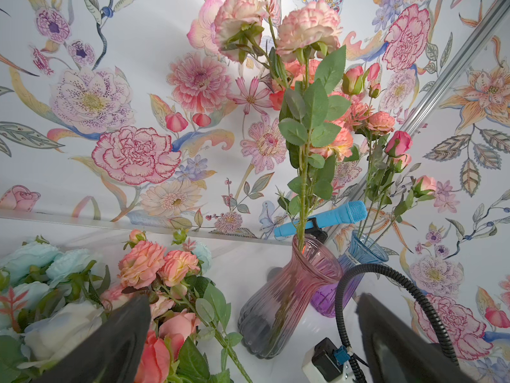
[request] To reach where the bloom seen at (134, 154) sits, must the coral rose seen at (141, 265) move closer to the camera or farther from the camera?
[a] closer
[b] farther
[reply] b
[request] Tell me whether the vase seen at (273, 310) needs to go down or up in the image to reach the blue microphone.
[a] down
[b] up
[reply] b
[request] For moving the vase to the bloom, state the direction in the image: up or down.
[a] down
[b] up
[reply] b
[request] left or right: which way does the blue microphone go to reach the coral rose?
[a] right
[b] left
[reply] b
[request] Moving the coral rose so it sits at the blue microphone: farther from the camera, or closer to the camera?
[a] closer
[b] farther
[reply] b
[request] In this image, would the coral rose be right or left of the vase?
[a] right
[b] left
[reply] b
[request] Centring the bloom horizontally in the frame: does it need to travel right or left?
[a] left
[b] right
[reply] b
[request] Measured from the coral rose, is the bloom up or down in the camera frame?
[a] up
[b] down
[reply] a
